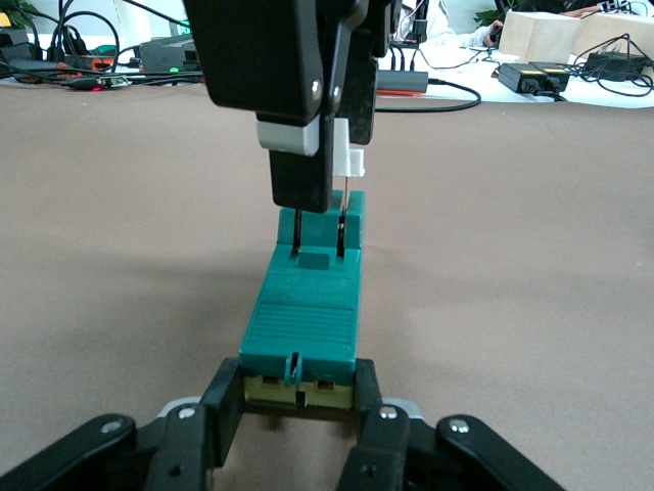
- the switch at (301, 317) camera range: 15.8 cm
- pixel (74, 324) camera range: 19.4 cm
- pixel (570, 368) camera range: 17.5 cm
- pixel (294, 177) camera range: 15.3 cm
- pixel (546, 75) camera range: 63.9 cm
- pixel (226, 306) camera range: 20.7 cm
